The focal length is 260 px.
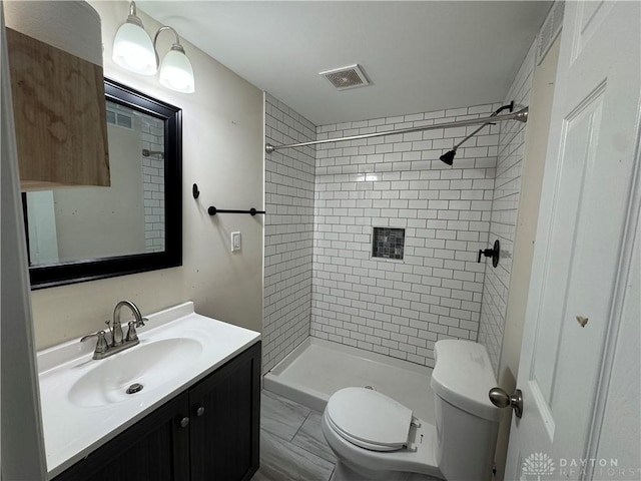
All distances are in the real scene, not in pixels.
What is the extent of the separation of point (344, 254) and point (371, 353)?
999 mm

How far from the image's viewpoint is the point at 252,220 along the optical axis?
6.10ft

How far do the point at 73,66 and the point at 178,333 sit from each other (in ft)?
3.53

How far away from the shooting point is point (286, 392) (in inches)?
78.5

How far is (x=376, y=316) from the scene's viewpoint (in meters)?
2.46

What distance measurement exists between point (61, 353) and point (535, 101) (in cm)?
217

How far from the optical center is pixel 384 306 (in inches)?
95.4

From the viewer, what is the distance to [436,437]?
4.06ft

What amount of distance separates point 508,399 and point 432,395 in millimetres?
1694

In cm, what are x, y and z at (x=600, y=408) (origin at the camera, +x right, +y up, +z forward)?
(40, -24, 37)

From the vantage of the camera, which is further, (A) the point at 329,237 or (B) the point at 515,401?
(A) the point at 329,237

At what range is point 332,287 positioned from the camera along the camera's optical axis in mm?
2637

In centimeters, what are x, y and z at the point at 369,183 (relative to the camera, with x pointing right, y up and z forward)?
(45, 52, 237)

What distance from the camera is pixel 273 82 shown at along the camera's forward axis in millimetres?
1730

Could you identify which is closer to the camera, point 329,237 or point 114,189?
point 114,189

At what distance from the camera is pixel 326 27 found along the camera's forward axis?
1.20 meters

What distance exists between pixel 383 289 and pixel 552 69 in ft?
6.00

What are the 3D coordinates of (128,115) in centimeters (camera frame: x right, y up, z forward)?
(-83, 54, 112)

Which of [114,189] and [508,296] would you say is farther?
[508,296]

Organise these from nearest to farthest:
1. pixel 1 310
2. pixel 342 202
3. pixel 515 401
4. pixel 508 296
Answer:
pixel 1 310 → pixel 515 401 → pixel 508 296 → pixel 342 202

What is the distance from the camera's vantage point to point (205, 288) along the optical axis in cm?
152

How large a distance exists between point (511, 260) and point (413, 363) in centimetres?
149

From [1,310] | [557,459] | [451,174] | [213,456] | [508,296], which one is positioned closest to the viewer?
[1,310]
